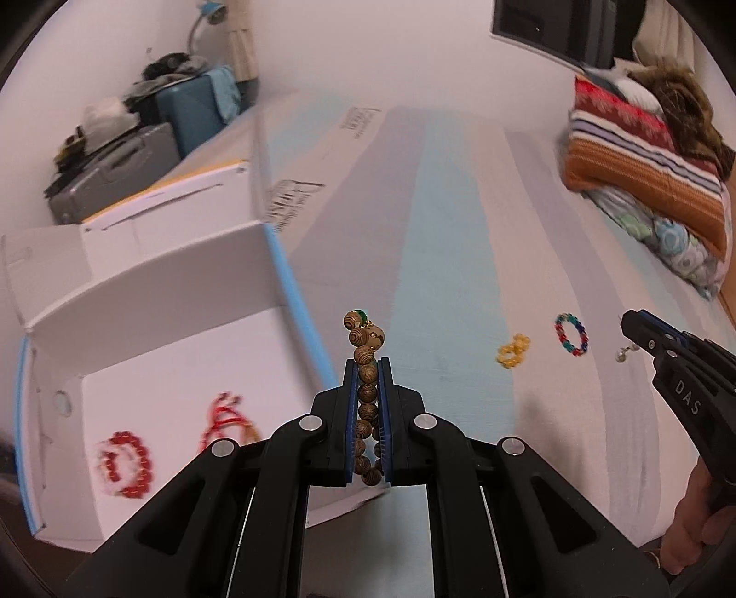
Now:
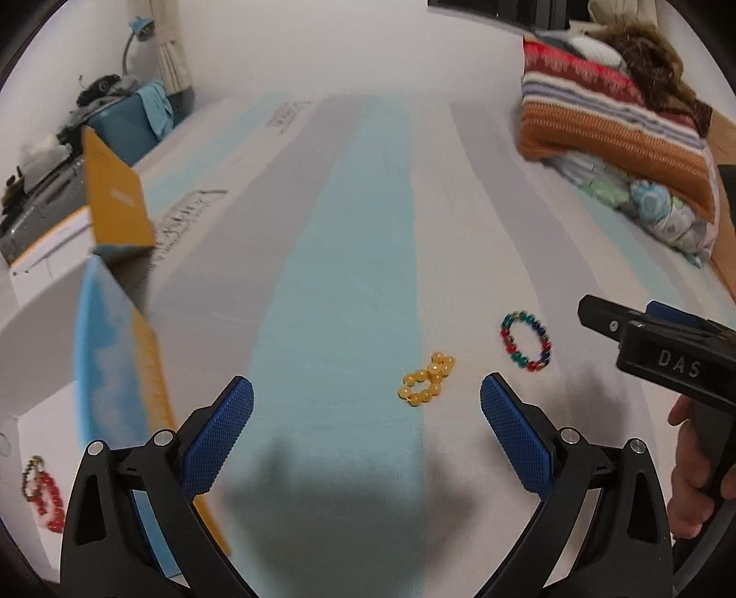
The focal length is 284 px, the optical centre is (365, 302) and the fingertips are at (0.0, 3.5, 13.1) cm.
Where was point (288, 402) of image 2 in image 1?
[422, 359]
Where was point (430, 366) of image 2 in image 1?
[515, 342]
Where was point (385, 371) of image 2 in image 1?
[484, 343]
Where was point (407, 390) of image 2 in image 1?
[502, 356]
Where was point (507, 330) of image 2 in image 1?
[560, 325]
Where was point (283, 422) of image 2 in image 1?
[419, 374]
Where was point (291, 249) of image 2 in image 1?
[400, 244]
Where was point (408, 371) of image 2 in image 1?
[501, 344]
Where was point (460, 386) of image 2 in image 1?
[534, 358]
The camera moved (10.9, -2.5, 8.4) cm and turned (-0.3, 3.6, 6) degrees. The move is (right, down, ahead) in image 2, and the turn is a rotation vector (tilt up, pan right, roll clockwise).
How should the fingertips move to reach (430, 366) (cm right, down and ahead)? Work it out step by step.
Same point in image 1: (515, 342)
Lens distortion: too large to triangulate
Estimated depth: about 22.6 cm
Right of the camera: about 5.4 cm
Down from the camera: about 5.3 cm
Offset = (right, down, depth) - fingertips = (5.4, 5.3, 22.6) - (0.0, 3.5, 13.1) = (5.4, 1.8, 9.5) cm
Is that point where the fingertips would close? no
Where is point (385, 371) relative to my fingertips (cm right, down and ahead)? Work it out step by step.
Same point in image 1: (484, 343)
Lens distortion: too large to triangulate
Estimated depth: about 23.2 cm
Right of the camera: about 1.6 cm
Down from the camera: about 5.8 cm
Offset = (right, down, depth) - fingertips = (1.6, 5.8, 23.2) - (0.0, 3.5, 13.1) = (1.6, 2.3, 10.1) cm
Is that point where the fingertips would close? no
